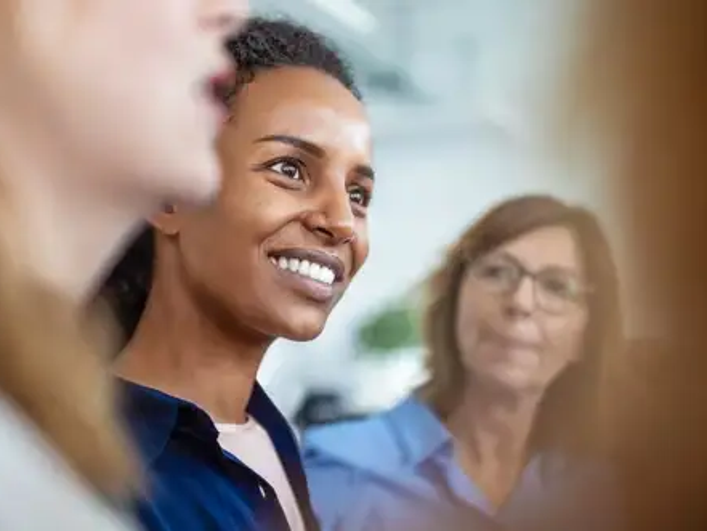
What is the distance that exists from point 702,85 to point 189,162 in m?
0.57

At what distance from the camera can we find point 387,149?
1054 mm

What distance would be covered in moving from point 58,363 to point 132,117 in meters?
0.22

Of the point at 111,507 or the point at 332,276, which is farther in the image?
the point at 332,276

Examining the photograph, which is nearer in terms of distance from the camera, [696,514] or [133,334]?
[133,334]

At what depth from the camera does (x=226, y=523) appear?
936 mm

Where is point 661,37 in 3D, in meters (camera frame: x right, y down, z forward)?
(0.32, -0.24, 1.19)

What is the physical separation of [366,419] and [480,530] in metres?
0.16

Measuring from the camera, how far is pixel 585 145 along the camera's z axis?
3.78ft

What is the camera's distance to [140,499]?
2.90ft

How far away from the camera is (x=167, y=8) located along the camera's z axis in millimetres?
959

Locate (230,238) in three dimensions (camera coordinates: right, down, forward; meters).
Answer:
(-0.11, -0.02, 0.98)

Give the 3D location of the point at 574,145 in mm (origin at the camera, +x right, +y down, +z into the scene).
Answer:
(222, -121, 1147)

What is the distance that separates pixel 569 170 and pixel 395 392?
0.94 feet

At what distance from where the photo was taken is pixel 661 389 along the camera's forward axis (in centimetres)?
117

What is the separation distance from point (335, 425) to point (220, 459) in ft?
0.44

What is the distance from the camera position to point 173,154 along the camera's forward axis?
3.12ft

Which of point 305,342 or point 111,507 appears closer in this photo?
point 111,507

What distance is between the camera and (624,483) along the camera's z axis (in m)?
1.14

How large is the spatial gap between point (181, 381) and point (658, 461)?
20.0 inches

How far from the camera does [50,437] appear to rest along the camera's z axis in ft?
2.63
